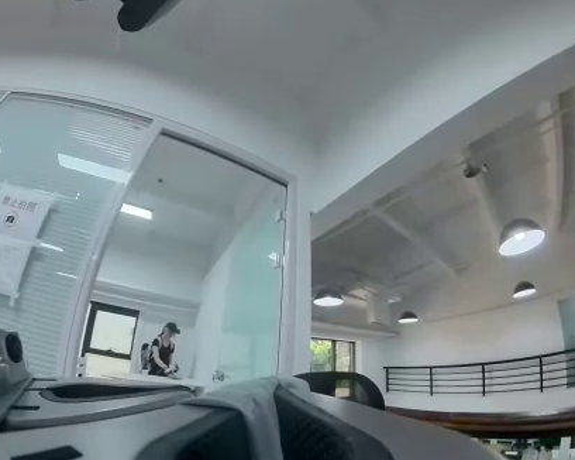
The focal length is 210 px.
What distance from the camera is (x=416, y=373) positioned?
15.220ft

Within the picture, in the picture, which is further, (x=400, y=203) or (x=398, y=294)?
(x=398, y=294)

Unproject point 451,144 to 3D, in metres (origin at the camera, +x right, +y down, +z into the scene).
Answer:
(0.765, -0.438, 0.883)

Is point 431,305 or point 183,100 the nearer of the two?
point 183,100

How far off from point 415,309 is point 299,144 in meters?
5.692

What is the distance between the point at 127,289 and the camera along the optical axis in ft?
9.119

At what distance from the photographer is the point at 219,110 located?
1.403 meters

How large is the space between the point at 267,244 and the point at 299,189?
43.4 cm

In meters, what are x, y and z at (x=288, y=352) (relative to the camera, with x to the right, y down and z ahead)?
(0.008, 0.586, 0.915)

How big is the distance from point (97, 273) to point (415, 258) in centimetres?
522.1

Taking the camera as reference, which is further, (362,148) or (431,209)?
(431,209)

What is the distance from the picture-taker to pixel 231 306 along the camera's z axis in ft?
5.335

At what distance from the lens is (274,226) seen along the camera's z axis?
1426mm

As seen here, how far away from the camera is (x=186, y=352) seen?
2984 millimetres

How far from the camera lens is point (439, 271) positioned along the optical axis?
15.348 feet

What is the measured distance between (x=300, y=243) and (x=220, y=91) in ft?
4.335

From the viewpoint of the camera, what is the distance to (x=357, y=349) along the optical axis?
534.6 cm

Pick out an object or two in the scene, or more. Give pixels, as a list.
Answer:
- cloth (267, 449)
